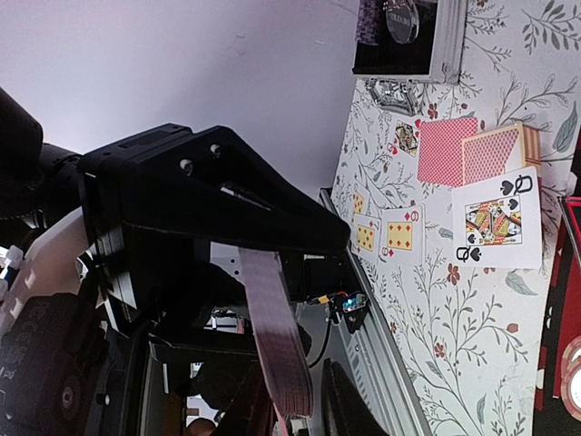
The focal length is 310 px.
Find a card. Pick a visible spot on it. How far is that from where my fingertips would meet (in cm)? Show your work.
Where the fingertips would meet: pixel (296, 375), depth: about 9.3 cm
Card: pixel (277, 345), depth: about 7.6 cm
Forward = object depth - fingertip depth = 7.6 - 9.3 = -1.7 cm
Right of the fingertips: about -0.5 cm
Down from the fingertips: about -1.9 cm
Straight-line distance = sqrt(forward^2 + right^2 + down^2) = sqrt((-1.7)^2 + (-0.5)^2 + (-1.9)^2) = 2.6 cm
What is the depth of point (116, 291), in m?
0.119
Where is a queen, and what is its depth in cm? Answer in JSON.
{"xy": [495, 222], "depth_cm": 18.2}
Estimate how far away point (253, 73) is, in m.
0.513
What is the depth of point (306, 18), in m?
0.466
